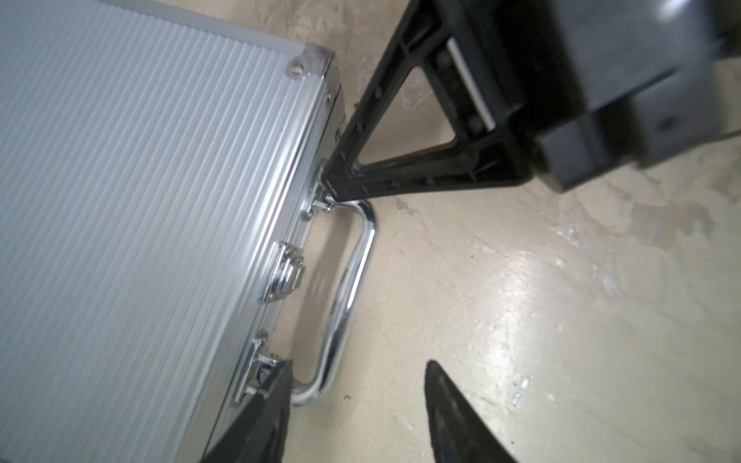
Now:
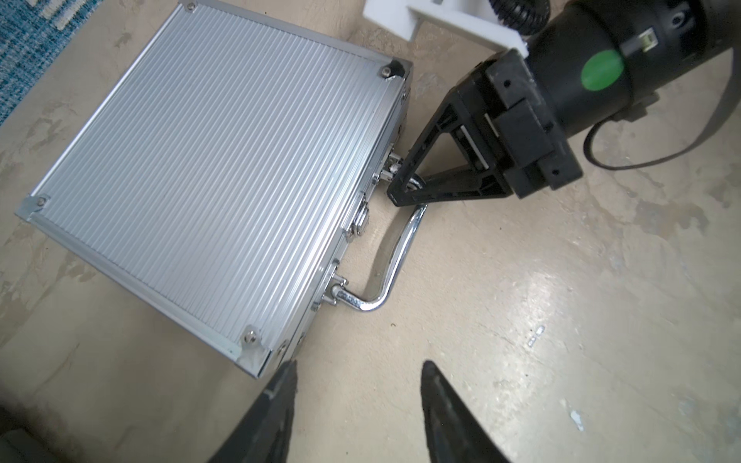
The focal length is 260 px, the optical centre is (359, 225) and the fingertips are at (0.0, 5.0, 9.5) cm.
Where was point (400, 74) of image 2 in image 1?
[316, 71]
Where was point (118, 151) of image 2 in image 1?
out of view
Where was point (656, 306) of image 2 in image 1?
[659, 337]
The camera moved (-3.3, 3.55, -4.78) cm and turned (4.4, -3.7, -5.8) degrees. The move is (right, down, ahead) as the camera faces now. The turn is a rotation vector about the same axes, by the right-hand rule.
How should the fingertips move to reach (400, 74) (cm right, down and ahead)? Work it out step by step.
Match in image 1: (316, 71)
Lens distortion: small
With the camera's turn undone = (316, 71) rotated by (-4.4, 3.7, 5.8) degrees = (348, 95)
Shift in x = 348 - 400 = -52 px
Pixels from centre = 348 - 359 = -11 px
Depth = (focal length * move right - pixels from centre * move ahead) / shift = (260 * (-3.3) - (-11) * (-4.78)) / (-52) = (-858 - 52.58) / (-52) = -910.58 / (-52) = 17.5 cm
Right of the camera ~ 2.8 cm
Down from the camera ~ -9.5 cm
From the fingertips = (right, down, depth) - fingertips = (2.8, -9.5, 17.5) - (0.0, 5.0, 9.5) = (2.8, -14.5, 8.0) cm
Between the fingers? no
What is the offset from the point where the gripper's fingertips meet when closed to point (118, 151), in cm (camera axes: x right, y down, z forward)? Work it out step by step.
Match in image 1: out of view, so can't triangulate
Estimated depth ~ 18.0 cm
Right of the camera ~ -16.8 cm
Down from the camera ~ -4.8 cm
From the fingertips = (right, down, depth) - fingertips = (-16.8, -4.8, 18.0) - (0.0, 5.0, 9.5) = (-16.8, -9.8, 8.5) cm
Between the fingers? no
